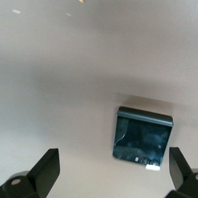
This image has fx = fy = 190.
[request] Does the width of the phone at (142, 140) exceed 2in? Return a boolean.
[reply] True
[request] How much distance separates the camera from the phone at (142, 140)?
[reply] 0.252m.
